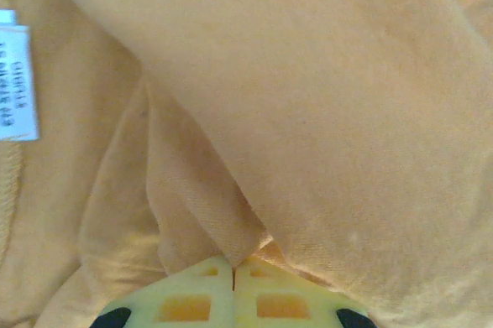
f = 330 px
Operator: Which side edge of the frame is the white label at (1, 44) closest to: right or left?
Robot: left
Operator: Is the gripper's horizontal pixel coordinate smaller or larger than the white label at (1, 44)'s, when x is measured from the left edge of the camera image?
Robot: larger
